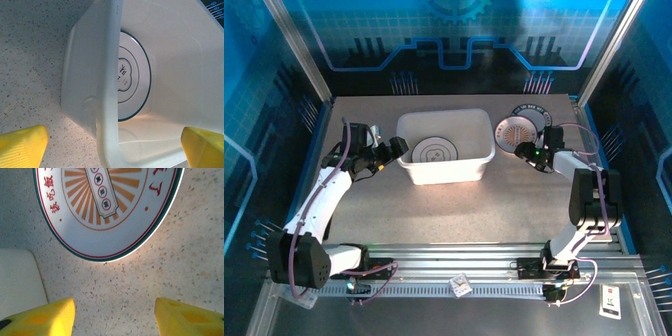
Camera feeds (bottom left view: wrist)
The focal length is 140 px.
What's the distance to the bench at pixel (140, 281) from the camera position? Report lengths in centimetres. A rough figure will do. 13
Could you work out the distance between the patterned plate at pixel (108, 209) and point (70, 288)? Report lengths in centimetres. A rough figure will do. 11
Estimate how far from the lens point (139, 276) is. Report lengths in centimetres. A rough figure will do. 14
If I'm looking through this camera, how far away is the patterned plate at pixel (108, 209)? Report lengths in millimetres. 140
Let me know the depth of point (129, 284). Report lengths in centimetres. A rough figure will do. 14
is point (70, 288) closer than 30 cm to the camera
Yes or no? yes
